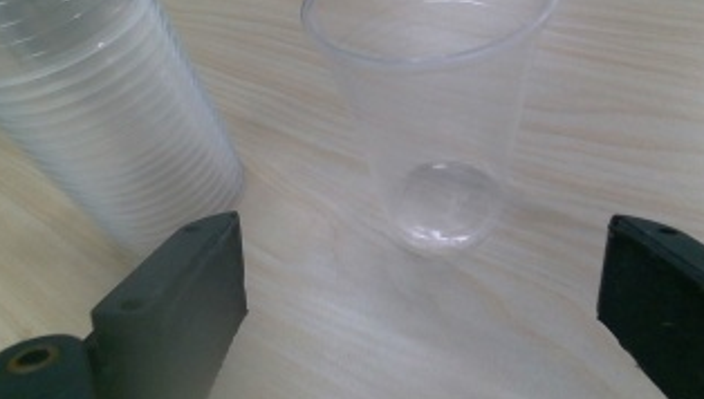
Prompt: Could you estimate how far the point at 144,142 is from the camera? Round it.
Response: Approximately 0.18 m.

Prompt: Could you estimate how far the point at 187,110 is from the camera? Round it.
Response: Approximately 0.19 m.

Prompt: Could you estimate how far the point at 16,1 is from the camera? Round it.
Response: Approximately 0.14 m.

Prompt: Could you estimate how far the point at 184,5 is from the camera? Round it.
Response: Approximately 0.37 m.

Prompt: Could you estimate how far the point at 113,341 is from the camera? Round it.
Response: Approximately 0.07 m.

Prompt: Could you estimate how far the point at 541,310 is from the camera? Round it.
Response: Approximately 0.17 m.

